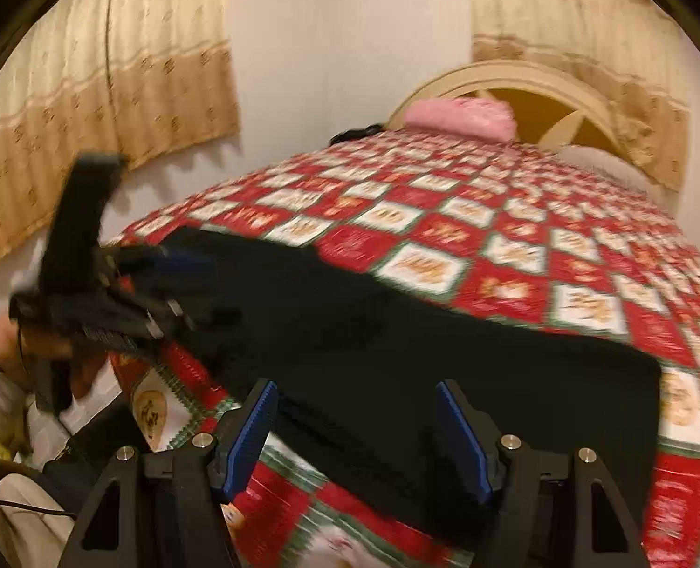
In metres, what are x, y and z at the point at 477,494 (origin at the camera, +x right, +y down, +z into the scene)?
(0.035, 0.056, 0.056)

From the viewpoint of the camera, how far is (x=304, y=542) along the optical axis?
0.102 metres

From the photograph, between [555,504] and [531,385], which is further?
[531,385]

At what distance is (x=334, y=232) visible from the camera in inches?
14.87

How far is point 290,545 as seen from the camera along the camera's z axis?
100 millimetres

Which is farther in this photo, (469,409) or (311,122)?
(311,122)

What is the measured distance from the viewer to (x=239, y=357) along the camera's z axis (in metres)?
0.203

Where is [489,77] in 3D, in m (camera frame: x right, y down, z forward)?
(0.809, -1.254, 1.225)

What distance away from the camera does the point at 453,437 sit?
0.085m

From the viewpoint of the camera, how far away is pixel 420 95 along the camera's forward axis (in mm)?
1545

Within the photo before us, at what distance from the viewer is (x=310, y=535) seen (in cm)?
10.5

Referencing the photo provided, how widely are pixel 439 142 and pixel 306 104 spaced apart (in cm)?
119.4

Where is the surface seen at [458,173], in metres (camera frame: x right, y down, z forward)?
(0.255, -0.268, 0.614)

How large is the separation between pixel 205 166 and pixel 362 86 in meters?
1.256

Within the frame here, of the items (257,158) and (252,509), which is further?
(257,158)

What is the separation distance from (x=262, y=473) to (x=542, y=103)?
190.4cm

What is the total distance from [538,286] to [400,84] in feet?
6.328

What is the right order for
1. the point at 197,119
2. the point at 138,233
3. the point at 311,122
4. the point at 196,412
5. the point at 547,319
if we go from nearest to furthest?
1. the point at 196,412
2. the point at 547,319
3. the point at 138,233
4. the point at 197,119
5. the point at 311,122

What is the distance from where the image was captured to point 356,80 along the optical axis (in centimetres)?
174.9

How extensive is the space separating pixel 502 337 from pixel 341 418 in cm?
12.1

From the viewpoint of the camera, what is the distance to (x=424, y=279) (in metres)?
0.283

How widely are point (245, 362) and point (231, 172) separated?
1.627 meters

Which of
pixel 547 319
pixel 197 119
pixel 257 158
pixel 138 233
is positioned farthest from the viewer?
pixel 257 158
